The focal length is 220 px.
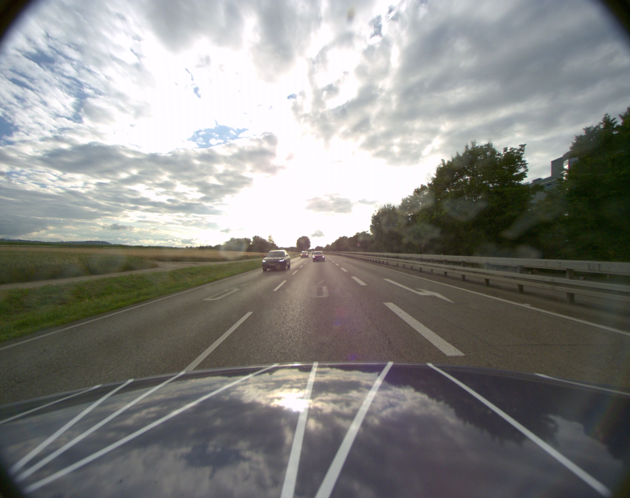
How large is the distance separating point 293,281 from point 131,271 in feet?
43.8

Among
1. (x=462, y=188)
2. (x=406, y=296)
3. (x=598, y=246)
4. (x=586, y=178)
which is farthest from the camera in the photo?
(x=462, y=188)

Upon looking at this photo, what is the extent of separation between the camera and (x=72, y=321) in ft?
19.0

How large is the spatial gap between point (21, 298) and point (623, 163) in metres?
28.4

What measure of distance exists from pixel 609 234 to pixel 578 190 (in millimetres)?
3979

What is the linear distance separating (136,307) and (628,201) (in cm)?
2373

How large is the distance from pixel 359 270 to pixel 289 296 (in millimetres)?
10020

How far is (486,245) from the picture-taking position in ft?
77.6

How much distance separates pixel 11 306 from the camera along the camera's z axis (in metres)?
7.11

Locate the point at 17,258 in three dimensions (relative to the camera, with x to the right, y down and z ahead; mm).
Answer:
(-19598, 483, 14504)

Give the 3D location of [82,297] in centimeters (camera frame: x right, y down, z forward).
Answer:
(-954, 186, 901)

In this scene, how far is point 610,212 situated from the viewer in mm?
13841

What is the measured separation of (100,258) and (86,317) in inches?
640

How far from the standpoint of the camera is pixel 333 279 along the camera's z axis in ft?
40.1

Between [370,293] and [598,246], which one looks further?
[598,246]

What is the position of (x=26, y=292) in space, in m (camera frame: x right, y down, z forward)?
(-10.51, 1.48, 8.02)

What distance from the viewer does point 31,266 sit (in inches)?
484

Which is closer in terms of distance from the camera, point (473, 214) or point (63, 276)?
point (63, 276)

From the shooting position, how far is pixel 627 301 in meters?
4.15

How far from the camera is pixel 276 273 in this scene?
16.7 meters

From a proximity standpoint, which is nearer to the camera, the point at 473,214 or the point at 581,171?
the point at 581,171

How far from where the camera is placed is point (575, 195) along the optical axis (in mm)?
14077

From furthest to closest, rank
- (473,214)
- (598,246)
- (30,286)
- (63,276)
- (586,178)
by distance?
(473,214)
(598,246)
(586,178)
(63,276)
(30,286)
